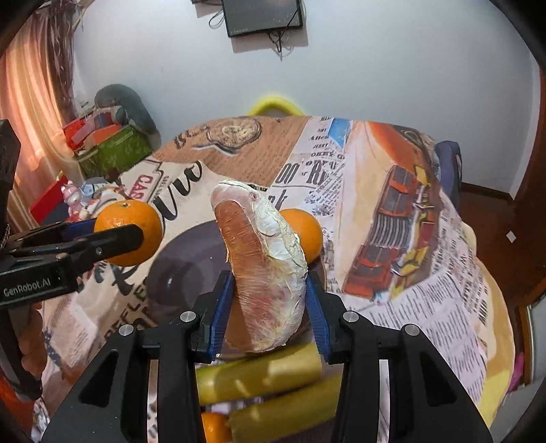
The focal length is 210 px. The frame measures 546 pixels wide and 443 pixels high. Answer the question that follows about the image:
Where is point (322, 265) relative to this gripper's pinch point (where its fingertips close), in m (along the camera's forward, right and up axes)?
(0.094, 0.060, -0.007)

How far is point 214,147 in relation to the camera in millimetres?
411

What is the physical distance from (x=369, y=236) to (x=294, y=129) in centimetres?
32.1

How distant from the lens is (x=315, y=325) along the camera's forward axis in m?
0.085

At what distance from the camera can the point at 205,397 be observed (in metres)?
0.120

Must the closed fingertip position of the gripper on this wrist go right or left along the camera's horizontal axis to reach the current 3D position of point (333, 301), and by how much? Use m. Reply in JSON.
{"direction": "right", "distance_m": 0.029}

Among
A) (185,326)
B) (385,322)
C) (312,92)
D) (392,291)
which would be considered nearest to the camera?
(185,326)

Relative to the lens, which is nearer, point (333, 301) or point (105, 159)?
point (333, 301)

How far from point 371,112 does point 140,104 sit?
58.95 inches

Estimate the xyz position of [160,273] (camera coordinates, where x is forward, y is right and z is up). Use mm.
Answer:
(218, -123, -55)

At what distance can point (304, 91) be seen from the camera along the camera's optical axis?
989 millimetres

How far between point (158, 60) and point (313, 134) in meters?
1.299

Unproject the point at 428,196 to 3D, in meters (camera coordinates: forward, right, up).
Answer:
(0.276, 0.272, 0.050)

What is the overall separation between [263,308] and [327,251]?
15.6 centimetres

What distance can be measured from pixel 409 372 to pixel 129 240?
0.543 ft

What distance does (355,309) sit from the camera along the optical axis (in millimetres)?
183

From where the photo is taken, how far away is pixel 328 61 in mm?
829

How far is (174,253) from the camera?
24.5 cm

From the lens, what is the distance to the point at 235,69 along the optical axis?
959mm

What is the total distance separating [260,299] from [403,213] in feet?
0.845

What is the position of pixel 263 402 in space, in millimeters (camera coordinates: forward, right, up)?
(125, -2, -141)

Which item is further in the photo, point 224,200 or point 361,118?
point 361,118

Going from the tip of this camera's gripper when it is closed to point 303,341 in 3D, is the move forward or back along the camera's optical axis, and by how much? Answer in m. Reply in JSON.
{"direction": "forward", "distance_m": 0.036}

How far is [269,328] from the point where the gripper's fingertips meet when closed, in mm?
30

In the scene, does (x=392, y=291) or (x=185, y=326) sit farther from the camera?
(x=392, y=291)

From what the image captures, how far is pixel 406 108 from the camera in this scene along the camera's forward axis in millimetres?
873

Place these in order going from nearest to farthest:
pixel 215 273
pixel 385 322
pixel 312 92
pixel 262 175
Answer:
1. pixel 385 322
2. pixel 215 273
3. pixel 262 175
4. pixel 312 92
